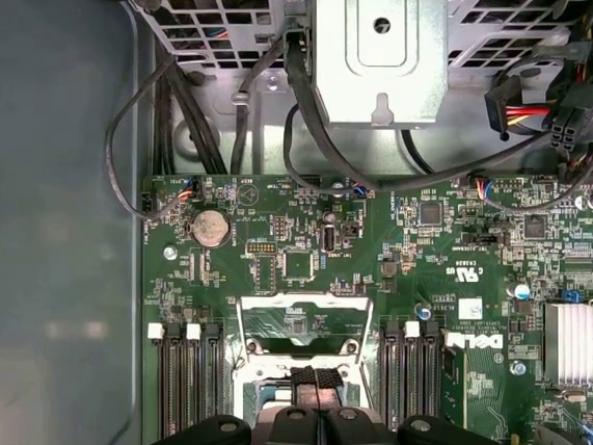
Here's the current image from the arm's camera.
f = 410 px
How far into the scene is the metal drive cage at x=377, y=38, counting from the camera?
150 mm
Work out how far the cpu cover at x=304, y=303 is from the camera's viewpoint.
231 mm
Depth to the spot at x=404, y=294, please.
232 mm
